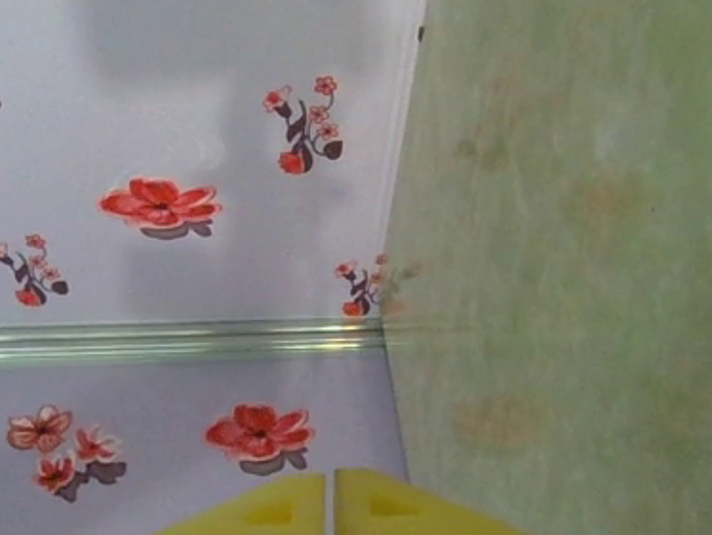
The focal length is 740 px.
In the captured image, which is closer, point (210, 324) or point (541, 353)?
point (541, 353)

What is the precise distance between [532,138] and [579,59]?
2.55 inches

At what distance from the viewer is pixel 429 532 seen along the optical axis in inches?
2.92

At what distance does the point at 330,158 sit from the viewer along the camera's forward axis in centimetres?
71.4

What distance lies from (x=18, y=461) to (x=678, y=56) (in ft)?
2.493

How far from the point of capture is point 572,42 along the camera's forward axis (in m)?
0.338

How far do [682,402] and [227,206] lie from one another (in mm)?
549

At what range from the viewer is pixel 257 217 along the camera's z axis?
2.504 ft

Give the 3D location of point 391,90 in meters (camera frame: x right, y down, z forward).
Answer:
(0.031, -0.159, 0.660)

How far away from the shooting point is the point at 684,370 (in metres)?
0.265

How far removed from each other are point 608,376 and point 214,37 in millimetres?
429

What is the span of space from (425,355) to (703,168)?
0.411 meters

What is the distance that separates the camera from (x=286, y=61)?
62.5cm

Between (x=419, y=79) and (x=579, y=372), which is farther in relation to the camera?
(x=419, y=79)

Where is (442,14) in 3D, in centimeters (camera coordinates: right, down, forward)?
(6.5, -19.0, 54.8)

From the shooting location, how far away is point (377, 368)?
902 mm

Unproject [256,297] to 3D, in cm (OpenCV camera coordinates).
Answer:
(-11.6, 3.4, 86.0)

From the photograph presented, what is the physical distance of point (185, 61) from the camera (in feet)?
2.015

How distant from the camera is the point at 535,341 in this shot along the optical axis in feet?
1.303

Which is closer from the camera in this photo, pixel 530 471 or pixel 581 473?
pixel 581 473

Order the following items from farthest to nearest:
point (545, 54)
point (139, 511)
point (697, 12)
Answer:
point (139, 511)
point (545, 54)
point (697, 12)

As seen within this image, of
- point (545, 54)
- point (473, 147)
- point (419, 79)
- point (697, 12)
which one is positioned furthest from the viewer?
point (419, 79)

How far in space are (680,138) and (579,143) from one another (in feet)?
0.256
